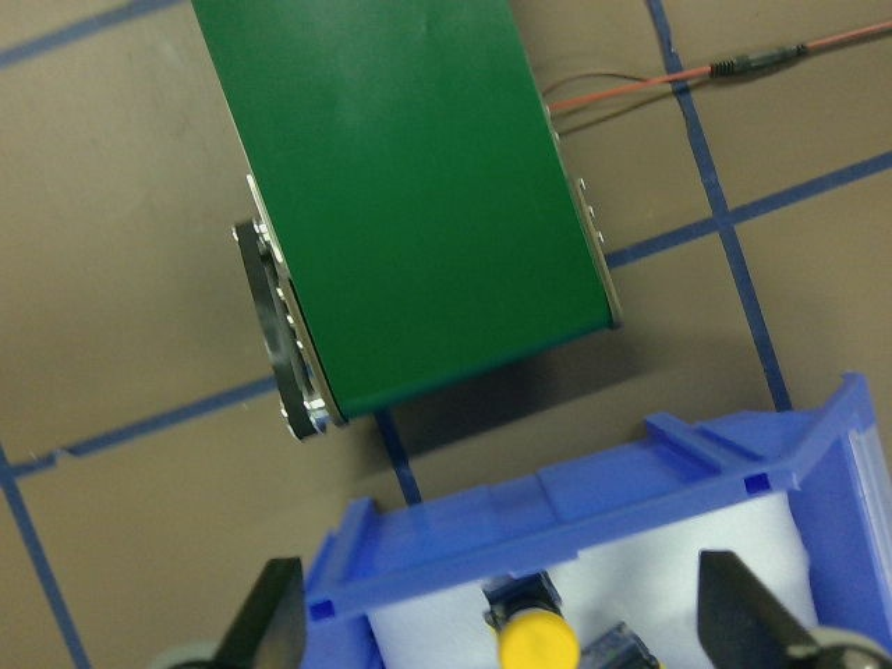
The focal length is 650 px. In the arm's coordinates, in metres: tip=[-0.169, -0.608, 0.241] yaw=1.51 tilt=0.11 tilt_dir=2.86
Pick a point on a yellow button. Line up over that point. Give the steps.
Yellow button: at (537, 640)
Going straight down, the gripper lands at: (460, 426)
Offset right in the image ≈ 0.030 m
Offset up in the image ≈ -0.085 m
Image right, in the arm's axes = (cos(yaw), sin(yaw)) = (cos(1.51), sin(1.51)) = (0.061, 0.998)
Image up, in the arm's axes = (-sin(yaw), cos(yaw)) = (-0.998, 0.061)
Move = offset right × image right + offset up × image up = 0.030 × (0.061, 0.998) + (-0.085) × (-0.998, 0.061) = (0.087, 0.025) m
New position = tip + move = (-0.169, -0.608) + (0.087, 0.025) = (-0.082, -0.583) m
Length of the move = √(0.087² + 0.025²) = 0.091 m
Lined up before moving (within 0.02 m)? 0.091 ≥ 0.02, so no
